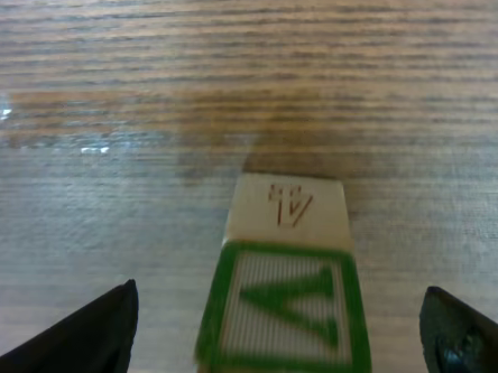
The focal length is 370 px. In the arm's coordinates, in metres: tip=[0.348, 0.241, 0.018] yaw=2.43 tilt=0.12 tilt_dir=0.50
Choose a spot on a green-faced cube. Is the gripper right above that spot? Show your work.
Green-faced cube: at (284, 317)
Where the gripper would land: (283, 229)
Error right in the picture ≈ 0.002 m
Error up in the picture ≈ 0.022 m, after correcting for the viewing angle (in raw pixels, the point is below the landing spot)
Picture right, in the arm's axes = (cos(yaw), sin(yaw)) = (cos(2.43), sin(2.43)) = (-0.757, 0.653)
Picture up, in the arm's axes = (-sin(yaw), cos(yaw)) = (-0.653, -0.757)
Move = error right · picture right + error up · picture up = 0.002 · (-0.757, 0.653) + 0.022 · (-0.653, -0.757) = (-0.016, -0.015) m
New position = tip + move = (0.348, 0.241) + (-0.016, -0.015) = (0.332, 0.226) m
Length of the move = √((-0.016)² + (-0.015)²) = 0.022 m
Lined up (within 0.02 m)? 0.022 ≥ 0.02, so no
